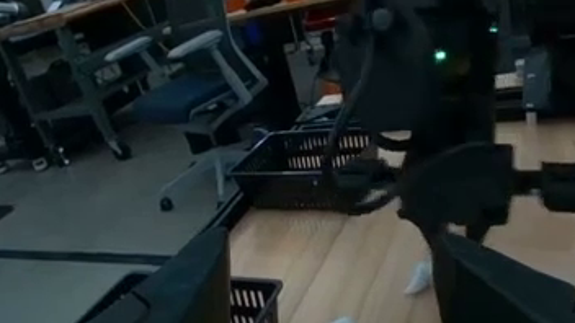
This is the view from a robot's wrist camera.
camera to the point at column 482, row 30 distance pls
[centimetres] about 32.6 centimetres
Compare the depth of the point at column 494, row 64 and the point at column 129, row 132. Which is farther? the point at column 129, row 132
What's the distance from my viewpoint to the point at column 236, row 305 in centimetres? about 40.2 centimetres
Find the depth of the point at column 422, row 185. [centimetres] about 31.0 centimetres
